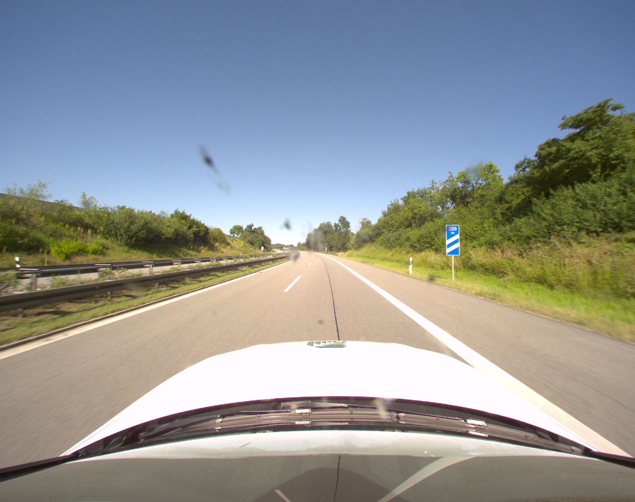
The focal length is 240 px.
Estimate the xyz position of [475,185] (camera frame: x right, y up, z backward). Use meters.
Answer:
(16.96, 6.85, -25.32)

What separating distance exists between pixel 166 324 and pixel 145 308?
93.2 inches

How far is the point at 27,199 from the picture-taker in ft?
77.1

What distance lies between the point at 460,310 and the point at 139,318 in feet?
25.6

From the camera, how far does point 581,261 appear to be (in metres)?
7.96

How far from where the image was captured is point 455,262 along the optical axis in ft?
51.5

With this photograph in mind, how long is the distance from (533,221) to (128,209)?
39410 millimetres

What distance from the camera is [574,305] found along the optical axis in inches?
255

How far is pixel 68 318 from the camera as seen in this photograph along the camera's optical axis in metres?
5.47

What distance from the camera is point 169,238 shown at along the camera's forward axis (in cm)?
4080

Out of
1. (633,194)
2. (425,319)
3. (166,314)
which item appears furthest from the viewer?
(633,194)

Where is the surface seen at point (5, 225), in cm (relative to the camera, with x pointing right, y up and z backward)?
(-2357, 190, -1893)

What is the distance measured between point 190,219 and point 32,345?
47.7 meters

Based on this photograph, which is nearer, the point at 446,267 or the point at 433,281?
the point at 433,281

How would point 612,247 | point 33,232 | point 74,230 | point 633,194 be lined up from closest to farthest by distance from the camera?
point 612,247, point 633,194, point 33,232, point 74,230

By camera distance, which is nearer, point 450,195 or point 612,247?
point 612,247

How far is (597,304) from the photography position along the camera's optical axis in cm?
659

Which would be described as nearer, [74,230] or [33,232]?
[33,232]

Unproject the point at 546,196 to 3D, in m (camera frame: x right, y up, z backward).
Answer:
(12.53, 2.95, -12.83)

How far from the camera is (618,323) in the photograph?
446 centimetres

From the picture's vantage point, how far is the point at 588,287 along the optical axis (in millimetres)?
7609

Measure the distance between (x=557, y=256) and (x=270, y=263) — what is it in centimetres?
2262

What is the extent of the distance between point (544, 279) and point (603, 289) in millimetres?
2267
